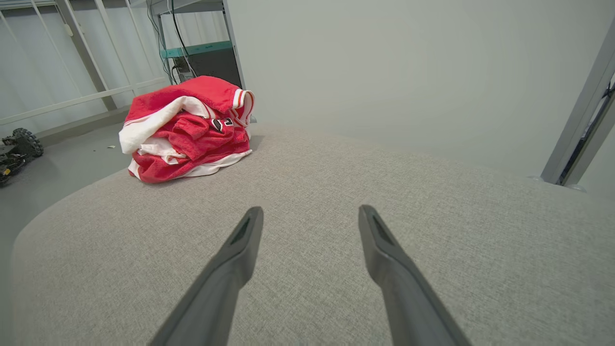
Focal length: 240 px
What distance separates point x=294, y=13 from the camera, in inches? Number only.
26

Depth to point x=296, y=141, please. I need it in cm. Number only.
42

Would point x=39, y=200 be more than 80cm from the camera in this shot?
Yes.

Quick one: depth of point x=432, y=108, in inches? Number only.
22

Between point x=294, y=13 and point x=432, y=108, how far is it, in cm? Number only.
46

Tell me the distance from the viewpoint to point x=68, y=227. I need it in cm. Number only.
29

